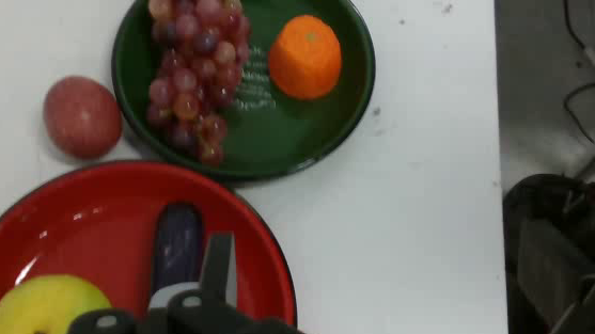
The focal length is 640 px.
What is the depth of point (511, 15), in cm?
134.1
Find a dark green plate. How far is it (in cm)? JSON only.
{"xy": [281, 133], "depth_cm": 55.0}
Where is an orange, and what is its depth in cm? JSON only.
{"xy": [304, 56], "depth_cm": 52.8}
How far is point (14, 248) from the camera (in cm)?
48.5
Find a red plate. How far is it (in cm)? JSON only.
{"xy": [85, 224], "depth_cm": 50.6}
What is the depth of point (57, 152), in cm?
53.9
